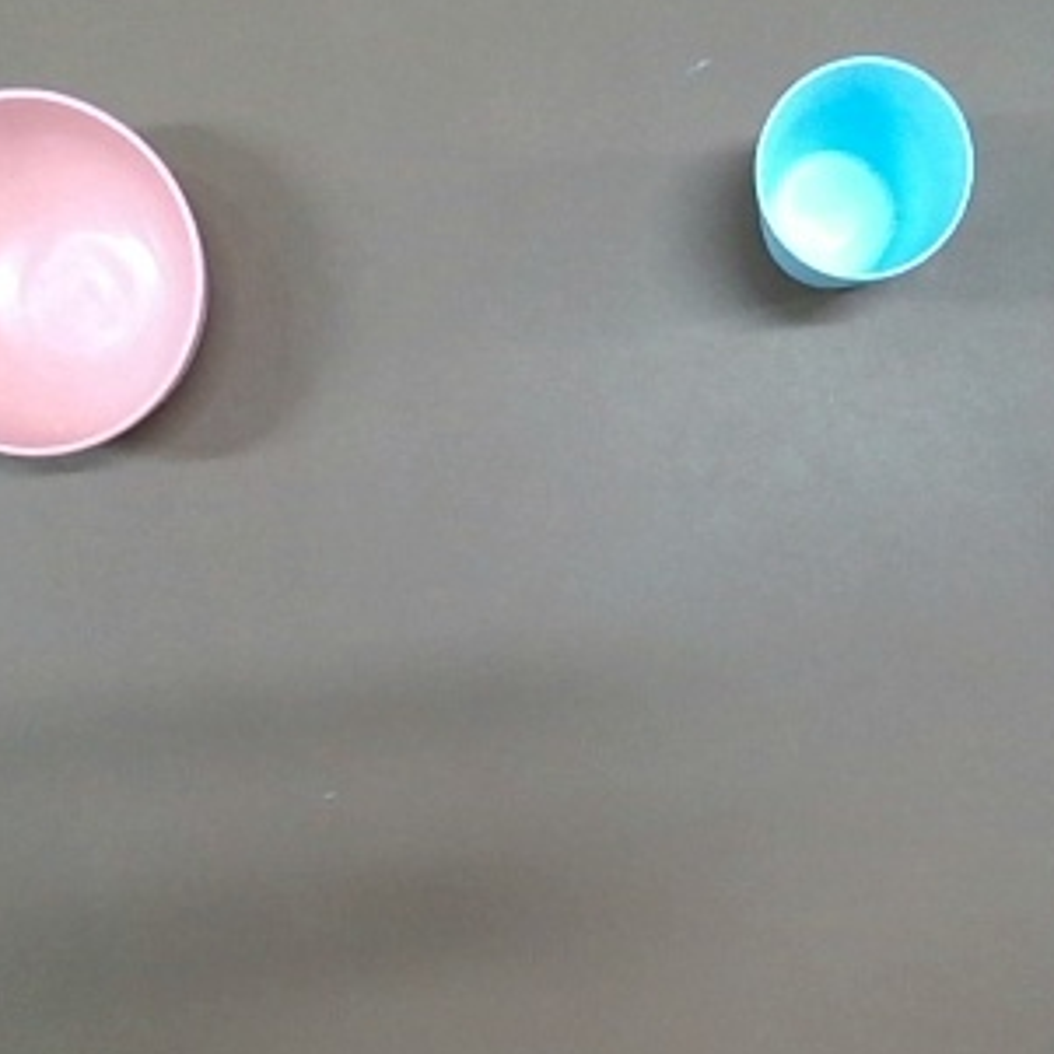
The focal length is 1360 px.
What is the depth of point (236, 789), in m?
0.59
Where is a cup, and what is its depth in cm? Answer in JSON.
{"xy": [863, 148], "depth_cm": 54.2}
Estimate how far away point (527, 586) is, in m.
0.57
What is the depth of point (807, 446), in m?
0.56
